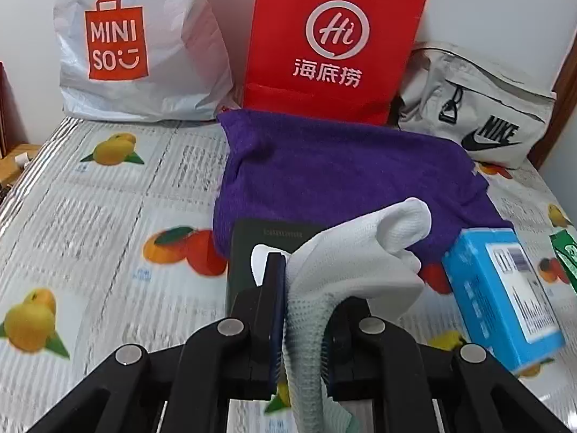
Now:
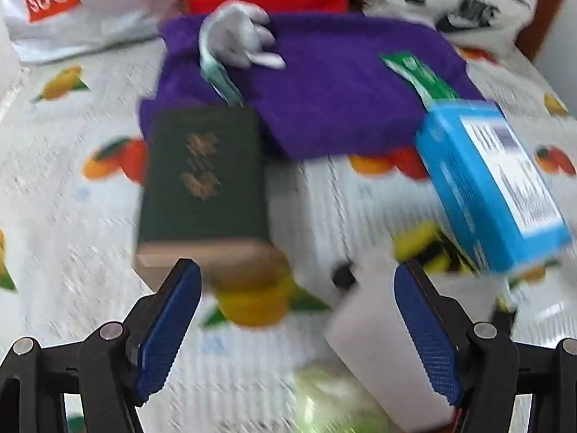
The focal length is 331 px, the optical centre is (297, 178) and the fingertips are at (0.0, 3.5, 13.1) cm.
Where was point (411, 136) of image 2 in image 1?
[441, 256]
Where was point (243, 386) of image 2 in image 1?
out of view
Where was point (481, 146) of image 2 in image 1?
[500, 268]
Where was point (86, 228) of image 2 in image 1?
[147, 309]
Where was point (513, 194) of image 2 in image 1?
[522, 308]
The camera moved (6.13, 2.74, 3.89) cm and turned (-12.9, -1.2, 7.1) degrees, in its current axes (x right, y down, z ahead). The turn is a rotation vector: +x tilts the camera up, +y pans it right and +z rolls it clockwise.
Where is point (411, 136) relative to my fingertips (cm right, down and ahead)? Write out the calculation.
Match in image 1: (441, 256)
Lens distortion: too large to triangulate
Depth ≈ 29.9 cm
Right of the camera ≈ 10.8 cm
Down from the camera ≈ -4.0 cm
From the fingertips = (right, down, depth) − fingertips = (10.8, -4.0, 29.9) − (0.0, 3.5, 13.1) = (10.8, -7.5, 16.8) cm
If I closed now, would that point be between the fingertips? no
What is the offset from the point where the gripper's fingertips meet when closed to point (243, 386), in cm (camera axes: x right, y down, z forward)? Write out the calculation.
Match in image 1: out of view, so can't triangulate
Depth ≈ 17.5 cm
Right of the camera ≈ -3.4 cm
Down from the camera ≈ 13.0 cm
From the fingertips = (right, down, depth) − fingertips = (-3.4, 13.0, 17.5) − (0.0, 3.5, 13.1) = (-3.4, 9.5, 4.4) cm
If I closed now, would that point be between the fingertips? no
